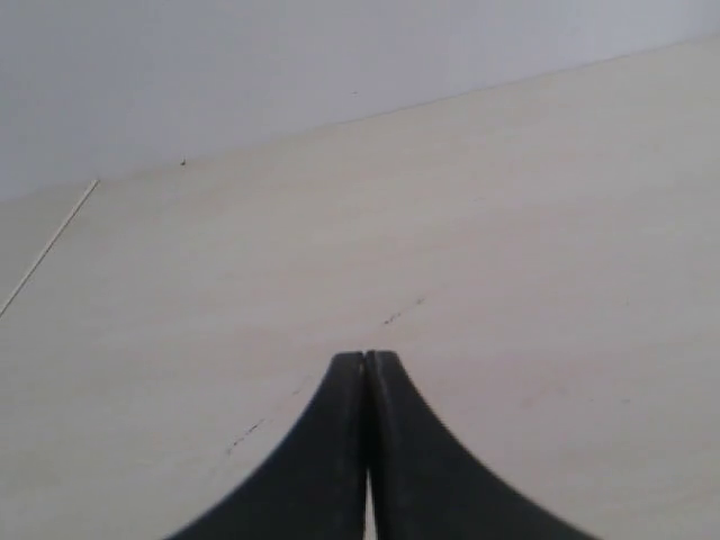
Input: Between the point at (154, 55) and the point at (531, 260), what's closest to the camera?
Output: The point at (531, 260)
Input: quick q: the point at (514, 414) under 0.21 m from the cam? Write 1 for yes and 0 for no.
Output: 0
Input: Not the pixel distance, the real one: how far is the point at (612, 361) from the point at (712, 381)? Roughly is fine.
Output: Approximately 0.05 m
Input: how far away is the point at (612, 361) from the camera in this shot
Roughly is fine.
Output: Approximately 0.32 m
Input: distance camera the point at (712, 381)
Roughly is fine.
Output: Approximately 0.30 m
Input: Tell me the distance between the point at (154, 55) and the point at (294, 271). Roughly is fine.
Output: Approximately 0.34 m
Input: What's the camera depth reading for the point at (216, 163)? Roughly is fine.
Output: Approximately 0.68 m
